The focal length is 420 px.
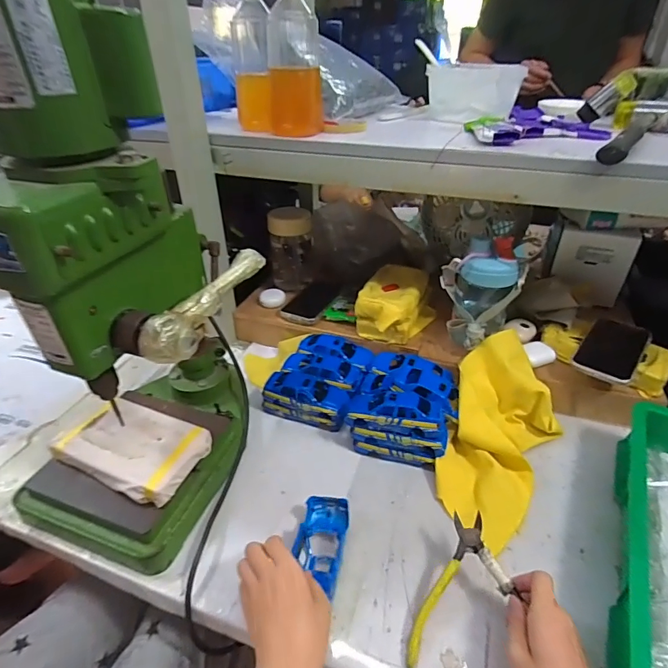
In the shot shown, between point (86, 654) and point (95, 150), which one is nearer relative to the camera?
point (95, 150)

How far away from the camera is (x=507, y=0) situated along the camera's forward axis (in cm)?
122.5

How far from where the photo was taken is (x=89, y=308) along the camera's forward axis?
0.399m

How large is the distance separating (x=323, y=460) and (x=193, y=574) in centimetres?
20.9

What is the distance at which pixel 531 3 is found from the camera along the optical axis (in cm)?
118.7

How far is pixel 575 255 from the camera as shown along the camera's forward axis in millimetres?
754

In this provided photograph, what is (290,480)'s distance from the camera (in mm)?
565

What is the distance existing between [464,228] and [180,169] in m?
0.505

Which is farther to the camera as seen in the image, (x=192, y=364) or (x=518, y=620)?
(x=192, y=364)

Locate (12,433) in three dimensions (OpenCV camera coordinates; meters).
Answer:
(-0.486, 0.150, 0.631)

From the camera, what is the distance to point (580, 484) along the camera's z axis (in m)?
0.554

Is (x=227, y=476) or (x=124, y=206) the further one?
(x=227, y=476)

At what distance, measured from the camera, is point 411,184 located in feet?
1.834

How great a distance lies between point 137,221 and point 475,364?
49.1 centimetres

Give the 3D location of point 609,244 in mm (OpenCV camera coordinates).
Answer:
(474, -155, 720)

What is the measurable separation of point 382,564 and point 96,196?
0.470 meters

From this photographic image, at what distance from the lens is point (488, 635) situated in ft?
1.347

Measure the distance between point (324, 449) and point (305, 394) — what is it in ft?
0.275

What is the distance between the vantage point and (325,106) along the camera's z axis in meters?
0.648

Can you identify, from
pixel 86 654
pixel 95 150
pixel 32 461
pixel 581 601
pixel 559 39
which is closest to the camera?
pixel 95 150

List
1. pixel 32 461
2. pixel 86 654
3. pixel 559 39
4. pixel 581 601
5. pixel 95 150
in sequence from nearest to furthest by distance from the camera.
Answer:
pixel 95 150, pixel 581 601, pixel 86 654, pixel 32 461, pixel 559 39

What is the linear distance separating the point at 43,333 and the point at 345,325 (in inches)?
18.10

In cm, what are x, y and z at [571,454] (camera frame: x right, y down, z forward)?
(33.3, 16.9, 58.6)
